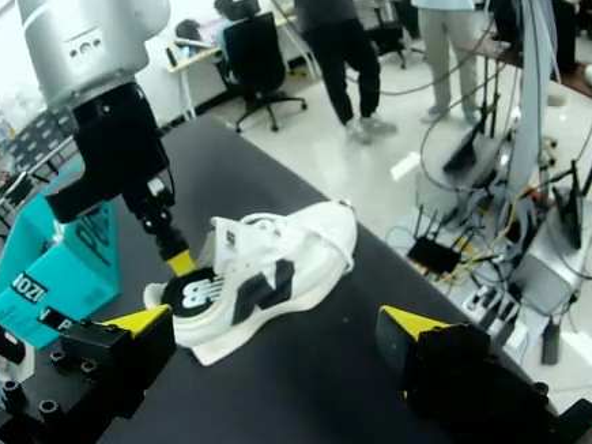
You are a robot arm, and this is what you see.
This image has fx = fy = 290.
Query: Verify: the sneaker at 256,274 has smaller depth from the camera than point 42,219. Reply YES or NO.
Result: YES.
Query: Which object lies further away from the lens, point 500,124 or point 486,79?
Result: Point 500,124.
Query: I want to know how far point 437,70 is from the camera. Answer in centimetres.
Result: 151.7 cm.
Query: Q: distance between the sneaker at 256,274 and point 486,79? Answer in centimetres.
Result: 124.4 cm.
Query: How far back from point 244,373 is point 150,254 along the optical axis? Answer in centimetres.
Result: 19.4 cm.
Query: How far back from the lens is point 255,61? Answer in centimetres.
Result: 192.8 cm.
